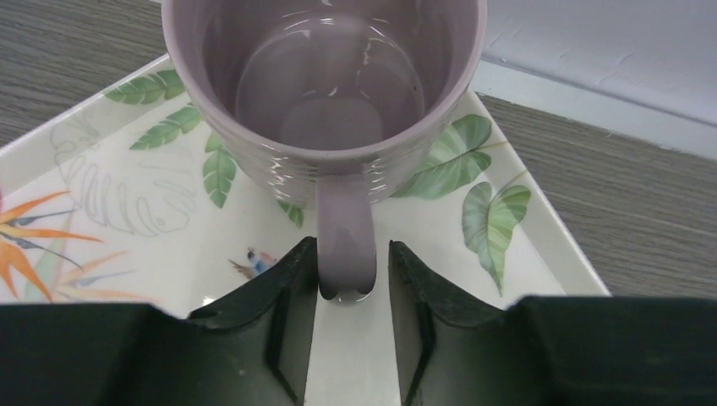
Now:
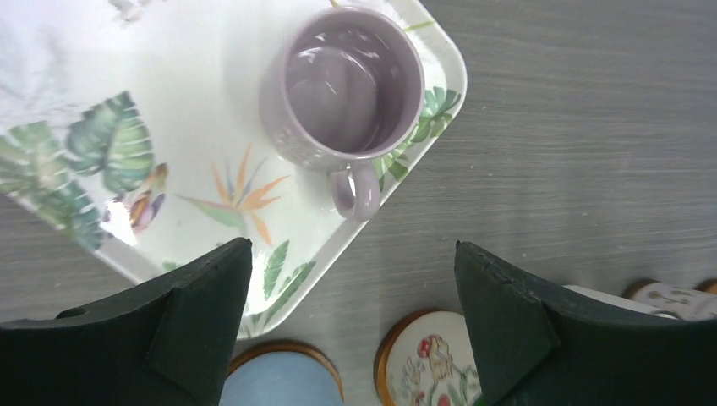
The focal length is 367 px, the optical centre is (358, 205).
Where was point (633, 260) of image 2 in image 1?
out of view
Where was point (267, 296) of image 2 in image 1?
out of view
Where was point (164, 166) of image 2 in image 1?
out of view
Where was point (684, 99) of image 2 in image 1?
out of view
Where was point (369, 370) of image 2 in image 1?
out of view
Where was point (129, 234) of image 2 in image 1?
out of view
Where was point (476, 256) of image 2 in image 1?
on the gripper
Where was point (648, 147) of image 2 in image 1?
out of view
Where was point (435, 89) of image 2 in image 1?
out of view
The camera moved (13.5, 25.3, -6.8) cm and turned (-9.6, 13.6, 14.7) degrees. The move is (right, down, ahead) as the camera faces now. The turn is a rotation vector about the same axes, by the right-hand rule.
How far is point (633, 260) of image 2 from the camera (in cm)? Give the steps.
In image 1: out of view, so can't triangulate
Estimated depth ~ 41.4 cm
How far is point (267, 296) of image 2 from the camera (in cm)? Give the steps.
In image 1: out of view, so can't triangulate
Estimated depth ~ 29.3 cm
